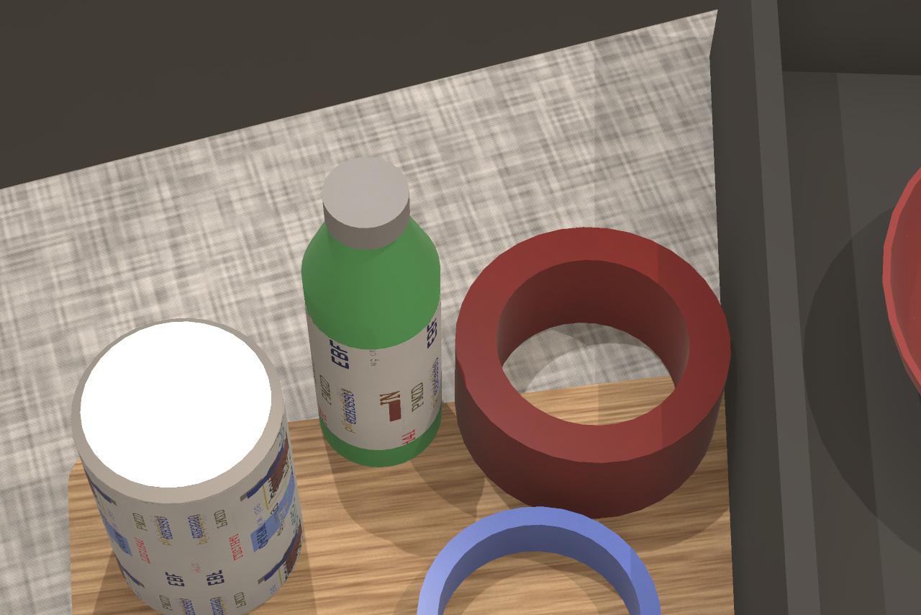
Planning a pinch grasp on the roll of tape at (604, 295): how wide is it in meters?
0.106
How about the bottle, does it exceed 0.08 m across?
No.
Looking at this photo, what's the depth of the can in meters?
0.639
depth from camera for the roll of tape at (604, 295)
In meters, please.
0.780
